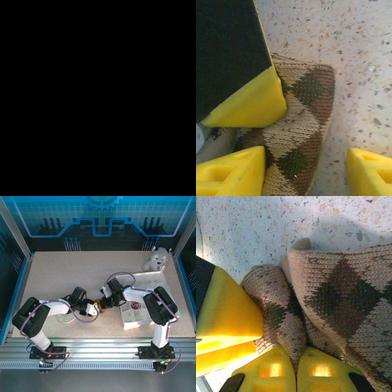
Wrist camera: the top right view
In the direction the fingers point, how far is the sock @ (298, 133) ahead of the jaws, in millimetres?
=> 7 millimetres
